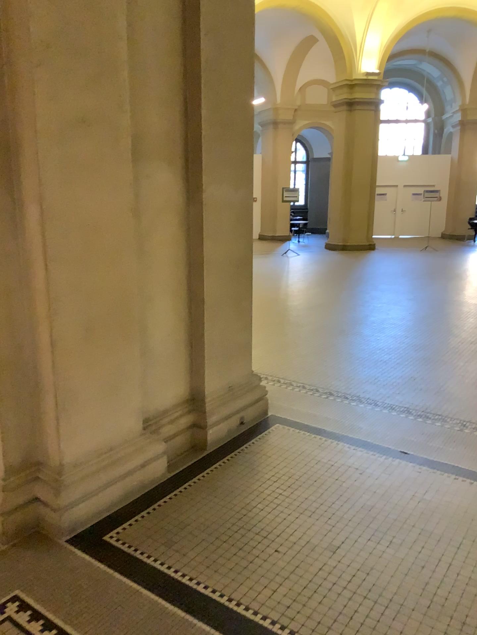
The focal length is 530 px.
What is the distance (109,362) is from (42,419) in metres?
0.42

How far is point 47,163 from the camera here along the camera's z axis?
88.5 inches

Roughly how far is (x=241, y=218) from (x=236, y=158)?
38 cm

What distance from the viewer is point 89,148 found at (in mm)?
2426

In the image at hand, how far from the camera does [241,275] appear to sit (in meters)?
3.57

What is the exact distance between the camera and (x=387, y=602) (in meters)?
2.07

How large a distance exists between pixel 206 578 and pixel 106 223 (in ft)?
5.47

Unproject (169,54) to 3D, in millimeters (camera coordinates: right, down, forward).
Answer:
(-373, -1394, 2871)

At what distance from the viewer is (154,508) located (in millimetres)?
2697

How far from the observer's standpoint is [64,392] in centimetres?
249

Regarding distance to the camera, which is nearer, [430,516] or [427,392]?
[430,516]

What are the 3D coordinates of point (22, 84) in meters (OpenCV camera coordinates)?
(-0.89, -0.94, 2.18)

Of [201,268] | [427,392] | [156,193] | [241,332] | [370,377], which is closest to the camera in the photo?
[156,193]

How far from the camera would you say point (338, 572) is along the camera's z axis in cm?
223

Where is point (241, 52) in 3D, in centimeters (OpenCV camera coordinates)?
(2, -159, 325)

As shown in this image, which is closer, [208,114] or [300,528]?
[300,528]

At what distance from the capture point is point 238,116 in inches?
130

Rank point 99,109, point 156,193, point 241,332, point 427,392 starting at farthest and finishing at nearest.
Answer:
point 427,392, point 241,332, point 156,193, point 99,109

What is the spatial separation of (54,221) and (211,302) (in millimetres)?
1244

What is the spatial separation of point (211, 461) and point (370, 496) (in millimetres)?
944

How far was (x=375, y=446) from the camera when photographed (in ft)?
11.0

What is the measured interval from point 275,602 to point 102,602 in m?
0.68

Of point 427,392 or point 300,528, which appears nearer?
point 300,528
